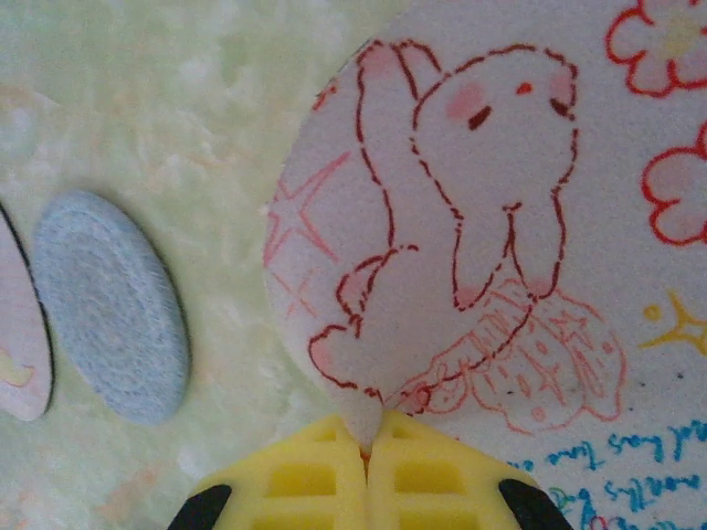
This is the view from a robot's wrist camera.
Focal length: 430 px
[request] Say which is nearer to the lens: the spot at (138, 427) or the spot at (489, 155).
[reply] In the comparison between the spot at (138, 427) and the spot at (489, 155), the closer to the camera is the spot at (489, 155).
